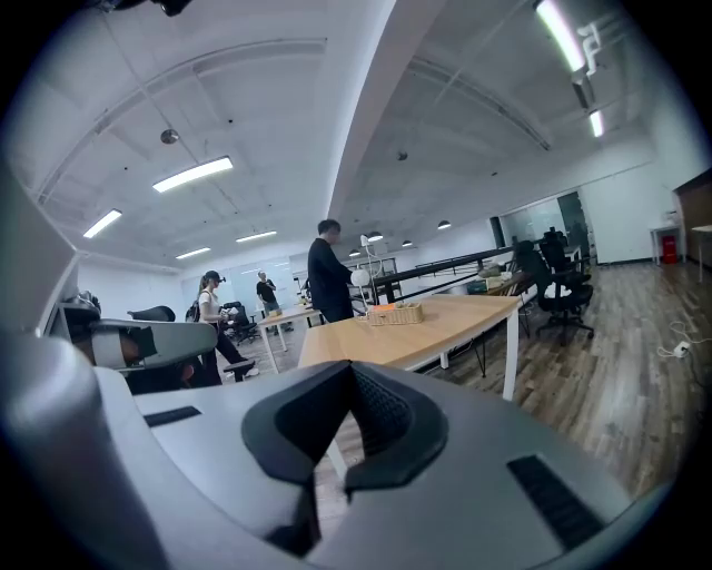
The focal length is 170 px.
In this image, the depth of point (307,143) is roughly 8 ft.
Point (438,146) lies at roughly 9 ft from the camera.
Point (394,176) lies at roughly 13 ft from the camera.
The depth of point (392,158) is 11 ft.
By my estimate, point (243,355) is 10 ft from the camera.
